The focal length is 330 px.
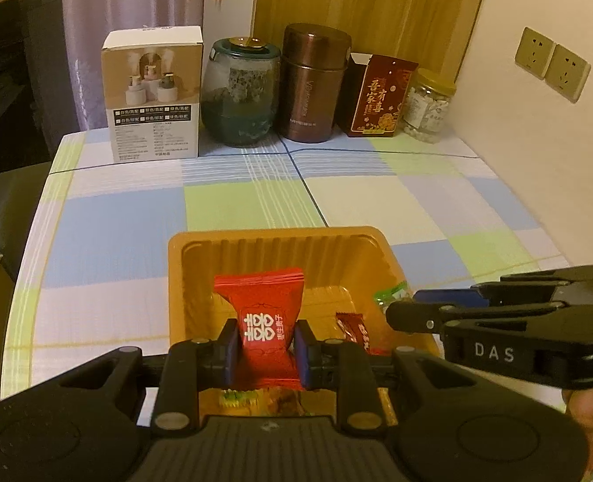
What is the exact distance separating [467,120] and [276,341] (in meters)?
0.761

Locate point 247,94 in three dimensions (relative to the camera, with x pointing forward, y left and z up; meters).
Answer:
(0.446, 0.069, 0.214)

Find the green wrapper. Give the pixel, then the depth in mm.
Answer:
(392, 293), 225 mm

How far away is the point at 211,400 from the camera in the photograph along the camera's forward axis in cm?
23.3

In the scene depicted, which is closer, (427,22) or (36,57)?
(36,57)

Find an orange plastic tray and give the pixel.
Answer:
(277, 241)

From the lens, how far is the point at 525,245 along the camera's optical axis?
1.567 feet

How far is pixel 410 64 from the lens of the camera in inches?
19.67

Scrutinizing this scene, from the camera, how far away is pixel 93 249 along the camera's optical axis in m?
0.323

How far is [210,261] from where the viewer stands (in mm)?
294

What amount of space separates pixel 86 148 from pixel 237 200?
0.286 m

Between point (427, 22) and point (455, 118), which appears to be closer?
point (427, 22)

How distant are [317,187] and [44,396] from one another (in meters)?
0.443

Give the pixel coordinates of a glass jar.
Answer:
[242,95]

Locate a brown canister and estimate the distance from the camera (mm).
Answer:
(312, 82), 478 mm

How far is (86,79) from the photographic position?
1.042 m

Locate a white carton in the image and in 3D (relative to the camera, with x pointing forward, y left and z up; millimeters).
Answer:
(154, 99), at (378, 184, 188)

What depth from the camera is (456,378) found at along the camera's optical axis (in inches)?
3.03

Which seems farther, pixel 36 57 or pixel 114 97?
pixel 36 57

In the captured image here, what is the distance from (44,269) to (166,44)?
30.5 cm

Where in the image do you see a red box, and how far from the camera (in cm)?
(379, 95), 53.6 cm

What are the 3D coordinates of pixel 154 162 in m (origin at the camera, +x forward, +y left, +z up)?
(0.446, 0.208, 0.118)

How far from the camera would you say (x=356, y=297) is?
0.342m
